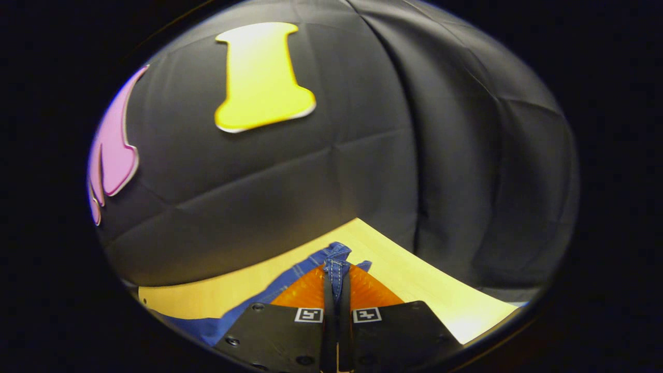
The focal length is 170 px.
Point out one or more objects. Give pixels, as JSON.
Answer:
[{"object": "jeans", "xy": [336, 256]}]

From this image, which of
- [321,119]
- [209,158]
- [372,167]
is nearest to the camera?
[209,158]

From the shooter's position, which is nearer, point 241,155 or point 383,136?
point 241,155

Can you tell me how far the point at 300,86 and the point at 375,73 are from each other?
0.669 feet

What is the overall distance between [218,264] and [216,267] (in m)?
0.02

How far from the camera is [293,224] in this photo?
1.240ft

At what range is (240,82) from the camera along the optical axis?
0.598ft

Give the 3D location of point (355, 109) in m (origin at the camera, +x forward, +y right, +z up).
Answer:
(0.313, 0.048, 0.196)

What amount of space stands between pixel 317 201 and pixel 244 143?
21.6 cm

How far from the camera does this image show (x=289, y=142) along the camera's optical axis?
0.28 m

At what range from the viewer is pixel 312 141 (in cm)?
30.0

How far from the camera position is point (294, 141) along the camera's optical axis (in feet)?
0.92

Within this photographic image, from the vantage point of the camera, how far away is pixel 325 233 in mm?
438

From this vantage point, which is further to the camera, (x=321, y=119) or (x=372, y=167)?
(x=372, y=167)

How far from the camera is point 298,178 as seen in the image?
32.3cm

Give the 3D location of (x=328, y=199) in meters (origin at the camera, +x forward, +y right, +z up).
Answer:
(0.391, -0.009, -0.025)

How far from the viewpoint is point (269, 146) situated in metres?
0.26

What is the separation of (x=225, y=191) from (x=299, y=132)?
180mm
